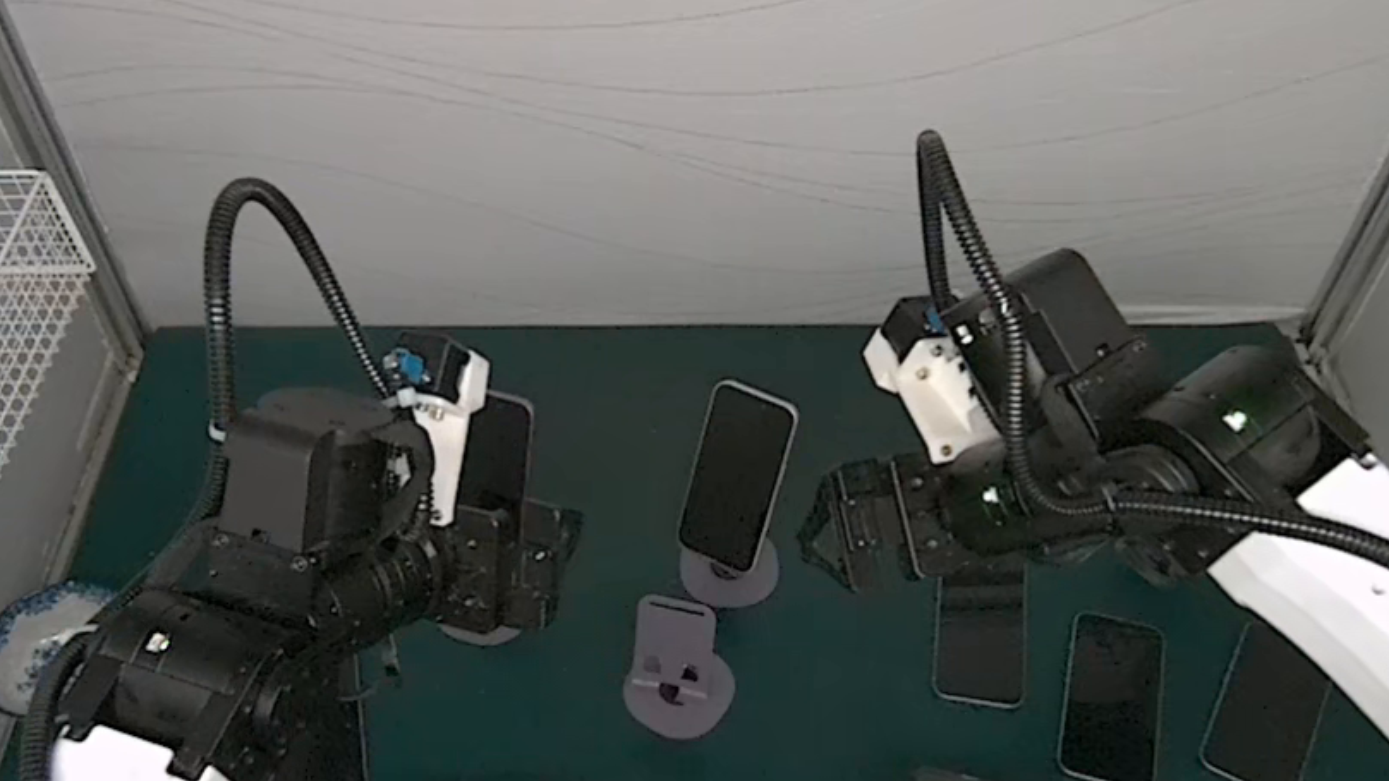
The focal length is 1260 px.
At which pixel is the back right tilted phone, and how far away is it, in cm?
(1108, 728), 95.6 cm
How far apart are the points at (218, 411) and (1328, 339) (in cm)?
112.9
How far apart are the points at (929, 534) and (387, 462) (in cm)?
27.0
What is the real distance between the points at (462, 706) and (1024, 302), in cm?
60.9
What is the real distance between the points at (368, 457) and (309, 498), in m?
0.034
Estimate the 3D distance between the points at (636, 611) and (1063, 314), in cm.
46.5
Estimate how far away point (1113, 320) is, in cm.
54.6
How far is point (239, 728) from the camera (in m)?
0.466
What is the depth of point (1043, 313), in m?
0.532
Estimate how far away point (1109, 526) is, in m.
0.504
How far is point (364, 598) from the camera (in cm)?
56.7
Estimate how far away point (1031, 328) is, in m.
0.528
